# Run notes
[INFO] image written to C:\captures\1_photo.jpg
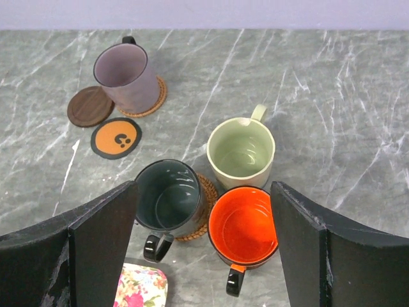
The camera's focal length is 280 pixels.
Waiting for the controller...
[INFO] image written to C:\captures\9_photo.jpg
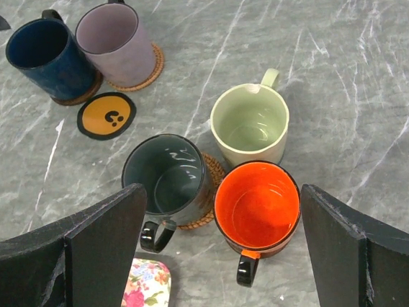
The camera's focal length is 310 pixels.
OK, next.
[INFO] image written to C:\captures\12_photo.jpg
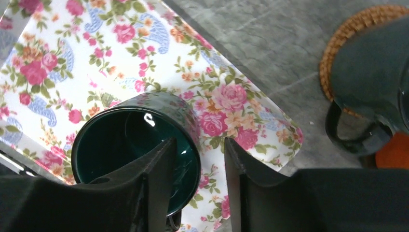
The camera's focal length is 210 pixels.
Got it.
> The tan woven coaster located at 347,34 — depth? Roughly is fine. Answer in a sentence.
The tan woven coaster located at 347,34 is at a depth of 20 centimeters.
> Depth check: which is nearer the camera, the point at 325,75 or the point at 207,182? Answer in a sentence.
Of the point at 325,75 and the point at 207,182, nearest the camera position is the point at 325,75.
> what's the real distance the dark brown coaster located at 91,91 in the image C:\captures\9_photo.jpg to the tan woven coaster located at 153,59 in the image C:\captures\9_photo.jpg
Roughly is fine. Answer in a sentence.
The estimated distance from the tan woven coaster located at 153,59 in the image C:\captures\9_photo.jpg to the dark brown coaster located at 91,91 in the image C:\captures\9_photo.jpg is 11 centimeters.
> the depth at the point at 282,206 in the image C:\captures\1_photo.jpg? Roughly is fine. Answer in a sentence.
The depth of the point at 282,206 in the image C:\captures\1_photo.jpg is 12 centimeters.
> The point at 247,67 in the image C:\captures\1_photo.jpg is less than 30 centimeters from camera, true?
no
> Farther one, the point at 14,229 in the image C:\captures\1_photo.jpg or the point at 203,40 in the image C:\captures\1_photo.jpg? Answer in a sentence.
Looking at the point at 14,229 in the image C:\captures\1_photo.jpg and the point at 203,40 in the image C:\captures\1_photo.jpg, the one further back is the point at 203,40 in the image C:\captures\1_photo.jpg.
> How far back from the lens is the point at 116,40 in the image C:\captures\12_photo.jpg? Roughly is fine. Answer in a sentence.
The point at 116,40 in the image C:\captures\12_photo.jpg is at a depth of 20 centimeters.
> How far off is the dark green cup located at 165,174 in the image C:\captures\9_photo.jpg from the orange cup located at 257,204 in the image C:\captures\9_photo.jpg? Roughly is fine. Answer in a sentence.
The distance separating the orange cup located at 257,204 in the image C:\captures\9_photo.jpg and the dark green cup located at 165,174 in the image C:\captures\9_photo.jpg is roughly 12 centimeters.
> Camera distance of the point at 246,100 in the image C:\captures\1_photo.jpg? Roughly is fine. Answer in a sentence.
In camera coordinates, the point at 246,100 in the image C:\captures\1_photo.jpg has a depth of 49 centimeters.
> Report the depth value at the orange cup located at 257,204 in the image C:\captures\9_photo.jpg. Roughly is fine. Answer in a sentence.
The range from the camera to the orange cup located at 257,204 in the image C:\captures\9_photo.jpg is 38 centimeters.
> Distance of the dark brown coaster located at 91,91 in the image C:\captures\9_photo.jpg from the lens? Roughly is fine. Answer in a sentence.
Seen from the camera, the dark brown coaster located at 91,91 in the image C:\captures\9_photo.jpg lies at a depth of 51 centimeters.
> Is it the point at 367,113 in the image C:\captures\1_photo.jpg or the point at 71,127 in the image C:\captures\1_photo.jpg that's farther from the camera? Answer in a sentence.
Of the point at 367,113 in the image C:\captures\1_photo.jpg and the point at 71,127 in the image C:\captures\1_photo.jpg, the camera is farther from the point at 71,127 in the image C:\captures\1_photo.jpg.
